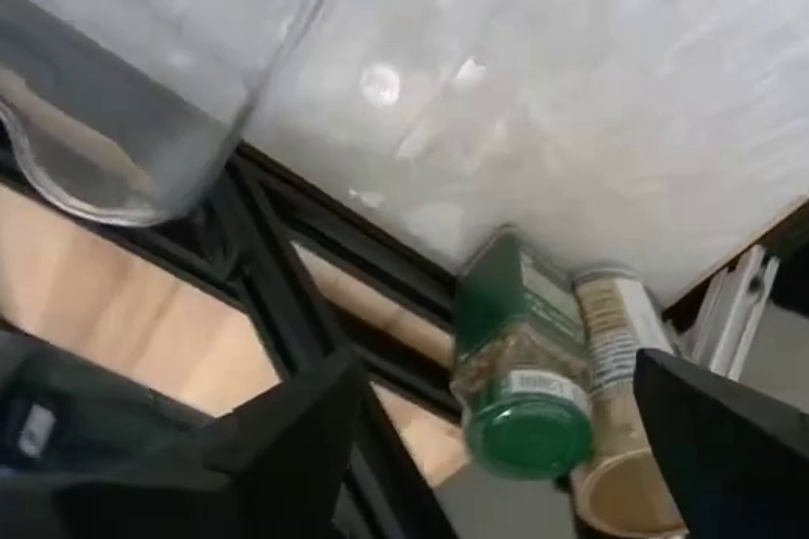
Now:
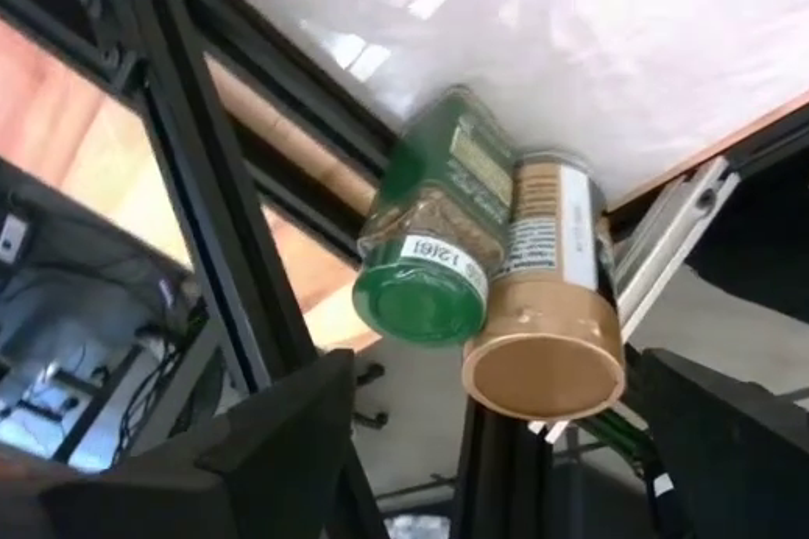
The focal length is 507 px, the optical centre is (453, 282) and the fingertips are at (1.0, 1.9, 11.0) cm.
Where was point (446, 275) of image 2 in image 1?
[555, 403]
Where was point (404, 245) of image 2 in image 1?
[509, 381]
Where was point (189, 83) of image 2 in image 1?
[281, 264]
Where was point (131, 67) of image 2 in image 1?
[235, 260]
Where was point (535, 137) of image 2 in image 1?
[580, 257]
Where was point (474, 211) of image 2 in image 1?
[558, 336]
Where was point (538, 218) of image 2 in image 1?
[613, 332]
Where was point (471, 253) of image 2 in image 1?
[569, 377]
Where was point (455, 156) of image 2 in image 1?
[529, 288]
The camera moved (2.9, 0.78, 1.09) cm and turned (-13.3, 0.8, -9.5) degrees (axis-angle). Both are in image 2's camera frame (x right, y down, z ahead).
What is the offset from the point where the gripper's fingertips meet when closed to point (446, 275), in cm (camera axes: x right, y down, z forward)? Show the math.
In image 1: (555, 403)
Lens distortion: small
Corrected for the turn = (555, 403) rotated by (13.3, -0.8, 9.5) degrees = (534, 297)
Disparity in x = 534 - 446 = 88 px
Pixels from centre = 534 - 453 = 81 px
Depth = (focal length * move right - pixels from centre * move ahead) / disparity = (507 * 2.9 - 81 * 1.09) / 88 = (1470.3 - 88.29) / 88 = 1382.01 / 88 = 15.7 cm
Right of the camera = (x - centre x) * depth / focal length = (446 - 453) * 15.7 / 507 = -0.2 cm
Down from the camera = (y - centre y) * depth / focal length = (275 - 282) * 15.7 / 507 = -0.2 cm
Offset = (right, down, depth) - fingertips = (-0.2, -0.2, 15.7) - (1.0, 1.9, 11.0) = (-1.2, -2.1, 4.7) cm
Would the fingertips close on that exact spot? no
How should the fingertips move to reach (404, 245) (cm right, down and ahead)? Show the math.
In image 1: (509, 381)
Lens distortion: small
Corrected for the turn = (509, 381) rotated by (13.3, -0.8, 9.5) degrees = (494, 270)
Disparity in x = 494 - 404 = 90 px
Pixels from centre = 494 - 453 = 41 px
Depth = (focal length * move right - pixels from centre * move ahead) / disparity = (507 * 2.9 - 41 * 1.09) / 90 = (1470.3 - 44.69) / 90 = 1425.61 / 90 = 15.8 cm
Right of the camera = (x - centre x) * depth / focal length = (404 - 453) * 15.8 / 507 = -1.5 cm
Down from the camera = (y - centre y) * depth / focal length = (245 - 282) * 15.8 / 507 = -1.2 cm
Offset = (right, down, depth) - fingertips = (-1.5, -1.2, 15.8) - (1.0, 1.9, 11.0) = (-2.5, -3.1, 4.8) cm
Would the fingertips close on that exact spot? no
